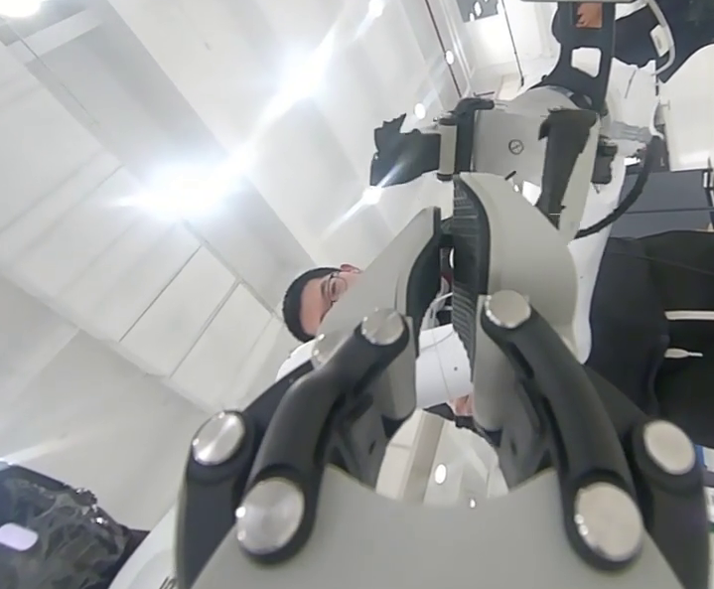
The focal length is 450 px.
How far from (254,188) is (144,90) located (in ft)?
3.60

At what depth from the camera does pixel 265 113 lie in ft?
13.06

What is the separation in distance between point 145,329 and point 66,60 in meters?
1.90

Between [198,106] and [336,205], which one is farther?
[336,205]

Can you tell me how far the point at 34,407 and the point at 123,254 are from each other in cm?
107.0

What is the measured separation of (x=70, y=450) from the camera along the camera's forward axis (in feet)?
12.19

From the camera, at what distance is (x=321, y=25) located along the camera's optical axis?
13.746 ft

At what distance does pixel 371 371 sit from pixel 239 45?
4.36m

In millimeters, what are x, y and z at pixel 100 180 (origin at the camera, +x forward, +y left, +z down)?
(3288, 1688, -819)

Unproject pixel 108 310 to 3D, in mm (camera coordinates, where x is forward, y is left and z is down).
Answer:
(3491, 1631, 43)

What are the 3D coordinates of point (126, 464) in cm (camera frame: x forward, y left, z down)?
(396.2, 159.8, 115.0)

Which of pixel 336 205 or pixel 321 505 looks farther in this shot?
pixel 336 205

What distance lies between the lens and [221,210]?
397.1 cm

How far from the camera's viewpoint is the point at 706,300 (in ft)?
2.04

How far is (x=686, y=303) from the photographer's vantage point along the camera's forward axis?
0.64m

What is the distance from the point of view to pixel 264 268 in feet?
14.19

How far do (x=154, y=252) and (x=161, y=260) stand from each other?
0.07m

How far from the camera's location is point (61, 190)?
10.385ft

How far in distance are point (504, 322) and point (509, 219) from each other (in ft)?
0.09

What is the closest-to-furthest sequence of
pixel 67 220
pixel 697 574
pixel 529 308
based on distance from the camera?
pixel 697 574 < pixel 529 308 < pixel 67 220

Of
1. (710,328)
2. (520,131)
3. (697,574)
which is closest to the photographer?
(697,574)

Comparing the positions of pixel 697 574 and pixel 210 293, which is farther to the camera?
pixel 210 293

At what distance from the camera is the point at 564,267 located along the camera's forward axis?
9.0 centimetres
